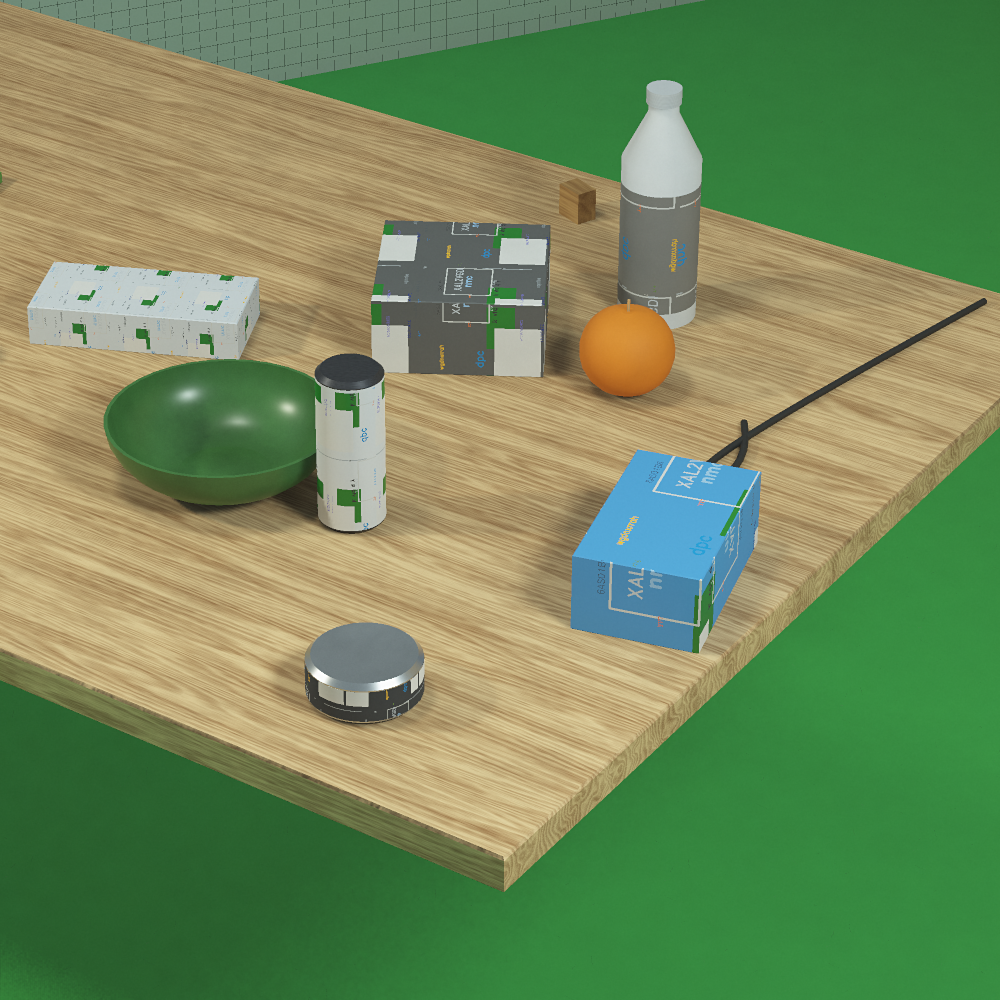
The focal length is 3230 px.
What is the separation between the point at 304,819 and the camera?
3.626 m

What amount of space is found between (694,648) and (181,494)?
422 millimetres

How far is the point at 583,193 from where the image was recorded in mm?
2936

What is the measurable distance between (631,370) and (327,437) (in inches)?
12.12

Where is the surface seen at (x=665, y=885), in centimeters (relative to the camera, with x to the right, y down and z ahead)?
(18.1, 42.1, 353.0)

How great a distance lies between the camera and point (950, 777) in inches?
145.80

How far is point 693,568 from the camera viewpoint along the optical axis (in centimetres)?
233.5

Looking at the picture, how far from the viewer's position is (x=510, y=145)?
202.10 inches

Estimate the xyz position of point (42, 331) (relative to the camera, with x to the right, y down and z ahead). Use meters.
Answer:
(-0.388, -0.143, 2.740)

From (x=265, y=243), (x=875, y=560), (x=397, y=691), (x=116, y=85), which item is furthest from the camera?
(x=875, y=560)

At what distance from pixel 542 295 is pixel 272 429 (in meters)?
0.258

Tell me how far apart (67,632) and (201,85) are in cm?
97.3

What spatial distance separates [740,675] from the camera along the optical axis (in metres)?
3.875

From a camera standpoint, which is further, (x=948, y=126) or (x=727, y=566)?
(x=948, y=126)

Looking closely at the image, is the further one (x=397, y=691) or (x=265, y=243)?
(x=265, y=243)

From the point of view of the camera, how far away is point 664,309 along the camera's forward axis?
9.080 feet

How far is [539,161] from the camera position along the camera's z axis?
3062 mm

